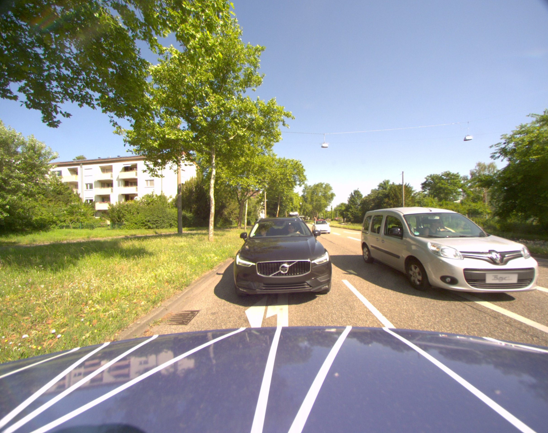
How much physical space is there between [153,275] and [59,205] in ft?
134

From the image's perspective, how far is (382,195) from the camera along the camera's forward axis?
50.0 meters

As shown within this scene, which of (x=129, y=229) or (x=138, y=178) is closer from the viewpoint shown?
(x=129, y=229)

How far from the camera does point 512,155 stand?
16317 millimetres

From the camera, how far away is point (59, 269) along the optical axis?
5.85 meters

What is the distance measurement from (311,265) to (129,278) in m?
4.79

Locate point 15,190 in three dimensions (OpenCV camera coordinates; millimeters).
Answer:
(-18740, -1828, 15639)

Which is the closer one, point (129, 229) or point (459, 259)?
point (459, 259)

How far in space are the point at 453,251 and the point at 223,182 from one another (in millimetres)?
24273

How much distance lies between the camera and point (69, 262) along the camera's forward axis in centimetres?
711

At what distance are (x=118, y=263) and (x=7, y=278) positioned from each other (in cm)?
255

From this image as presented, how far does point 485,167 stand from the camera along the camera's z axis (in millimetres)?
49096

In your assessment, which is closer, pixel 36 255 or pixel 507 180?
pixel 36 255

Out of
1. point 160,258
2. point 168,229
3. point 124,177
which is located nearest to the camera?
point 160,258

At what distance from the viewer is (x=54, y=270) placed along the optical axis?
6293mm

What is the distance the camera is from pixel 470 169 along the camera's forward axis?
50995 mm

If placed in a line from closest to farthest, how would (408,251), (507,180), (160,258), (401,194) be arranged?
(408,251) < (160,258) < (507,180) < (401,194)

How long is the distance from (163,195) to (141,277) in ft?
100

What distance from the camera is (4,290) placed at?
4.61 meters

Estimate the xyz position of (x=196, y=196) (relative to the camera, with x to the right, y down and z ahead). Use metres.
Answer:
(-13.30, -3.48, 36.06)

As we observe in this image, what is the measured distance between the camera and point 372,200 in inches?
2060

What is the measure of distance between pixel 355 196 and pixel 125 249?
7638 centimetres

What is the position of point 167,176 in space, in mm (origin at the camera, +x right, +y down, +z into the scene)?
(-18774, -7115, 37560)
